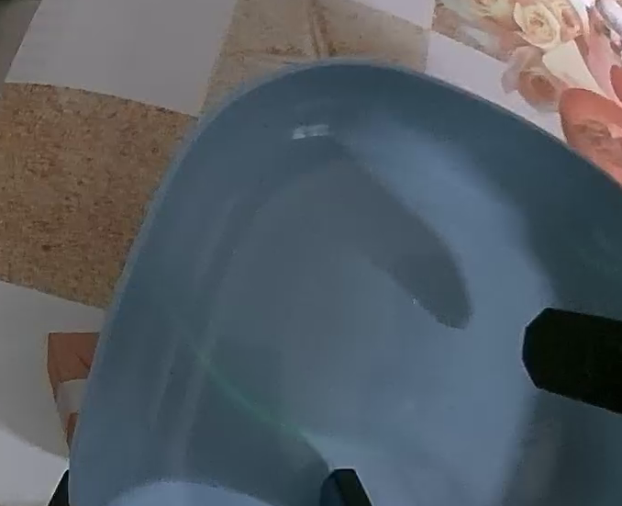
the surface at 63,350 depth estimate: 5.6 inches.
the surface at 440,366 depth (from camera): 5.5 inches.
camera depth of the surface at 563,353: 4.5 inches.
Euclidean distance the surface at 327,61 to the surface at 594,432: 4.6 inches.
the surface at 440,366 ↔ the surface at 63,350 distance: 4.0 inches.
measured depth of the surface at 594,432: 5.4 inches.
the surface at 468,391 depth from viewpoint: 5.5 inches.
